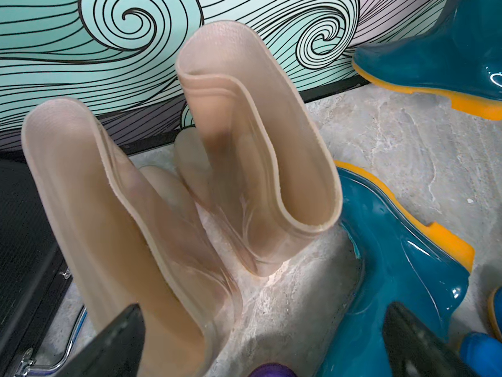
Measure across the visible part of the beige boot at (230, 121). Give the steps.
Real size ≈ 14.3 cm
Opposite edges: (180, 51), (314, 238)
Size in pixels = sqrt((314 - 180)^2 + (238 - 51)^2) = 230 px
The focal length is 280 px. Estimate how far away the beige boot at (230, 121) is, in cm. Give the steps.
Depth = focal length * real size / size in pixels = 280 * 14.3 / 230 = 17.4 cm
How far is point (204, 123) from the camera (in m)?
0.218
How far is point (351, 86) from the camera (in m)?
0.563
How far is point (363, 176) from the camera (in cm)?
35.5
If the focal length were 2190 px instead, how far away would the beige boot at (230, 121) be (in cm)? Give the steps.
Depth = focal length * real size / size in pixels = 2190 * 14.3 / 230 = 136.2 cm
